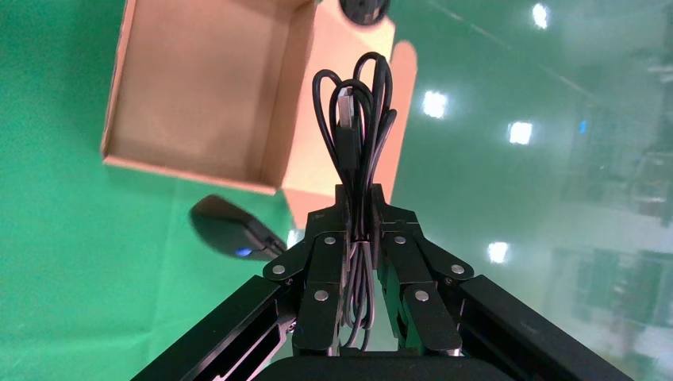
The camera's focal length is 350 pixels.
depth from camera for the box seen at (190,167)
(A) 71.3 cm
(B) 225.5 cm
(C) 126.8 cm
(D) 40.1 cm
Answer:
D
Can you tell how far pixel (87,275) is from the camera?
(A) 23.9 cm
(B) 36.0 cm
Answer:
B
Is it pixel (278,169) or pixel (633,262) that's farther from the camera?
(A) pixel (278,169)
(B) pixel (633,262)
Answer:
B
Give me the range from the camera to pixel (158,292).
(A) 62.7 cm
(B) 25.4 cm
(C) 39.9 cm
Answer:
C
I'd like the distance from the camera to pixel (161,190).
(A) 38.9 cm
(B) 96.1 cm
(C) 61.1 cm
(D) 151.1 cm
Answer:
A
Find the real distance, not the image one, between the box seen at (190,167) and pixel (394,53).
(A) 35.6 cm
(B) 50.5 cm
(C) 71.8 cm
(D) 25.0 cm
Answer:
A
